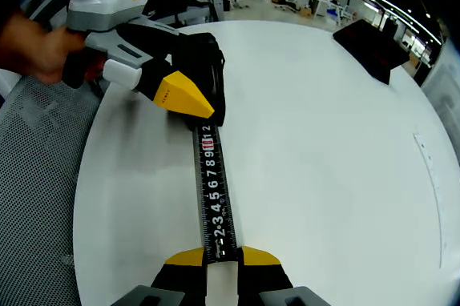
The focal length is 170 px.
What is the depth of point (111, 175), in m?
0.157
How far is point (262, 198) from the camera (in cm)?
14.0
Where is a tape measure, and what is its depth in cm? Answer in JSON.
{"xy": [219, 243], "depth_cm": 10.6}
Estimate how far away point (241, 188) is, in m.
0.145
